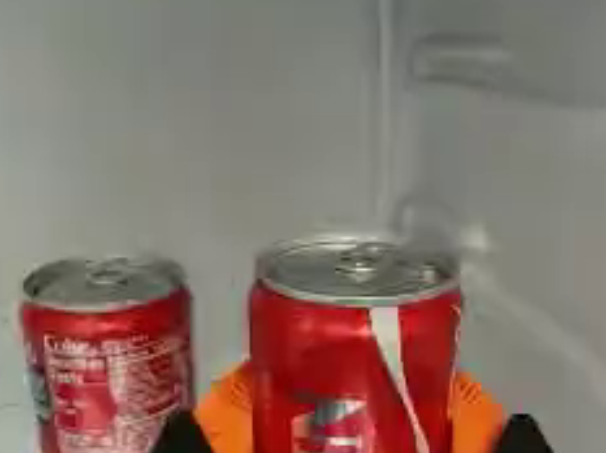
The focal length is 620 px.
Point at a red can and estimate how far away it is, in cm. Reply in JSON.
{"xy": [383, 355], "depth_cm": 14.3}
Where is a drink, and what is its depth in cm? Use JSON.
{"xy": [107, 321], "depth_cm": 20.1}
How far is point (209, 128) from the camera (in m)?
0.332
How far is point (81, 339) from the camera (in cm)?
20.0
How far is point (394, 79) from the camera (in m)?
0.347
